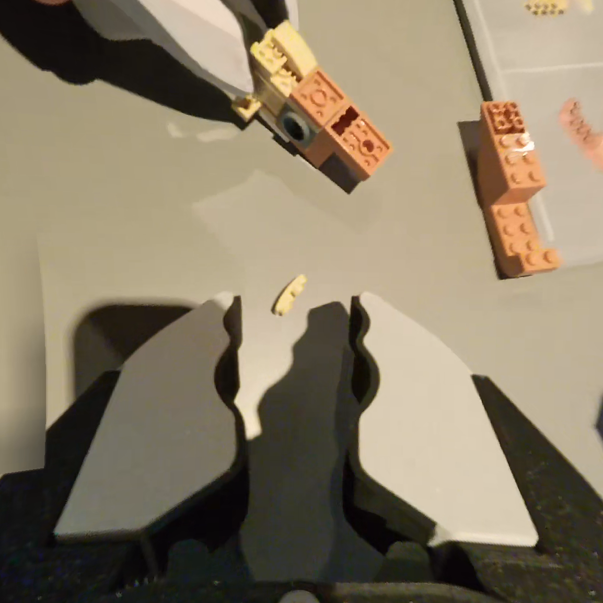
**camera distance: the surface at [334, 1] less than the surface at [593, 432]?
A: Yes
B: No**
B

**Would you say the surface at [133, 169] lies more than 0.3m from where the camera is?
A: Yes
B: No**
B

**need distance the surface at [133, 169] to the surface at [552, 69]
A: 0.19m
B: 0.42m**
A

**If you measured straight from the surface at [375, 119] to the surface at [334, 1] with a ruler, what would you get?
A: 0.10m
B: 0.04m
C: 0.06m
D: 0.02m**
C

